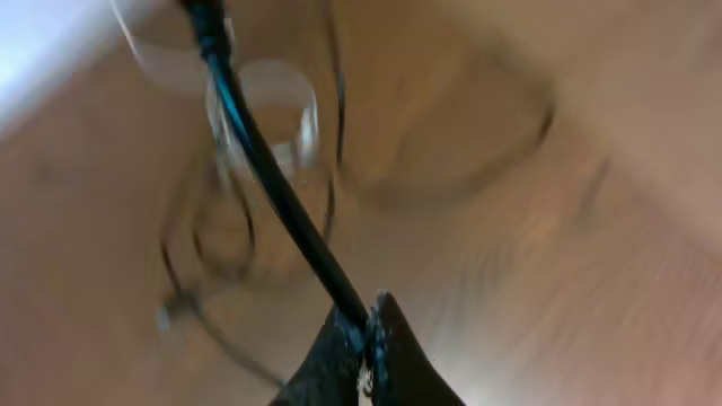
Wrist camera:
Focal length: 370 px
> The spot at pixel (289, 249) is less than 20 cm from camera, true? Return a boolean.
false
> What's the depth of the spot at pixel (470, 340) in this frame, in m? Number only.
0.398
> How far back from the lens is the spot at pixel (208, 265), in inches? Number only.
15.4
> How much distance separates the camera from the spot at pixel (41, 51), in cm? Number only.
38.2
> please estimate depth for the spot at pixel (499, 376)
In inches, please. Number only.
15.6
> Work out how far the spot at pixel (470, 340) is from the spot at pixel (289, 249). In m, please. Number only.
0.221
